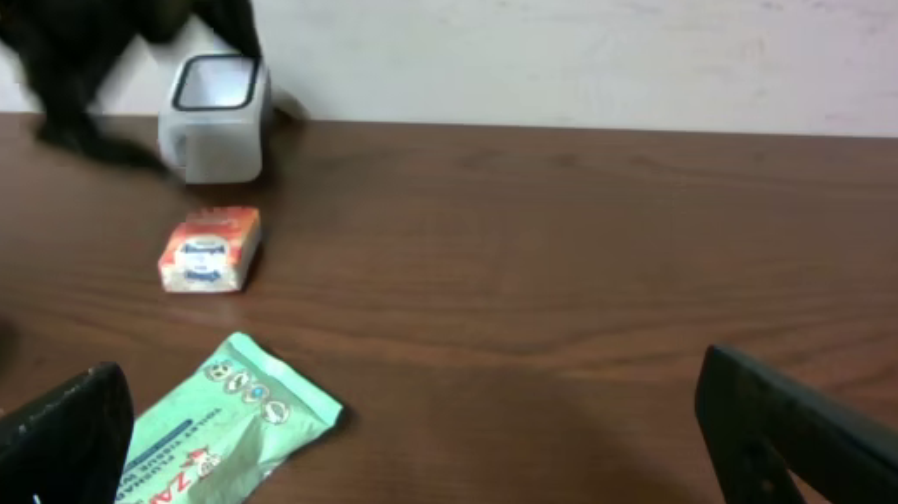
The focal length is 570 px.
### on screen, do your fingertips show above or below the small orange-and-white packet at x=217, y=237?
below

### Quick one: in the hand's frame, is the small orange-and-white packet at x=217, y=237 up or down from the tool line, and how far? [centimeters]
down by 10.3cm

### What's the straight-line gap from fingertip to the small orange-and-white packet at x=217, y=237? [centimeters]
29.6cm

